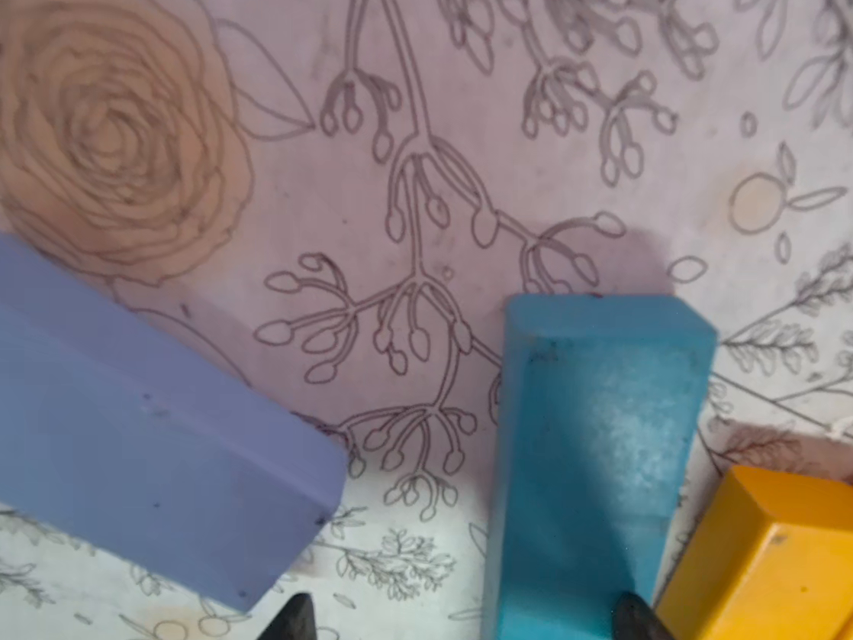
Prompt: How far are the pincers' tips from the blue block at <27, 390>?
Response: 77 millimeters, roughly.

Prompt: What left-right shift would put the TCP in line with the long yellow block at <790, 549>?
Response: 56 millimeters to the right.

Prompt: Figure out if the end effector must move up or down in its own image frame to point at the long yellow block at <790, 549>.
Response: Up, in its own frame.

